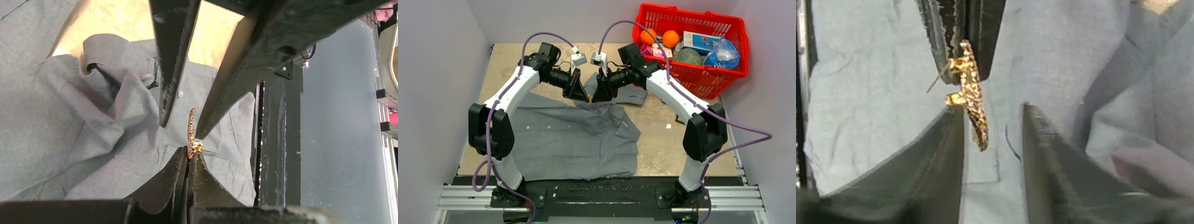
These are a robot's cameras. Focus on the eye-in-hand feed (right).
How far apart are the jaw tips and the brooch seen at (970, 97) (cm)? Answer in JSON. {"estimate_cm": 1.6}
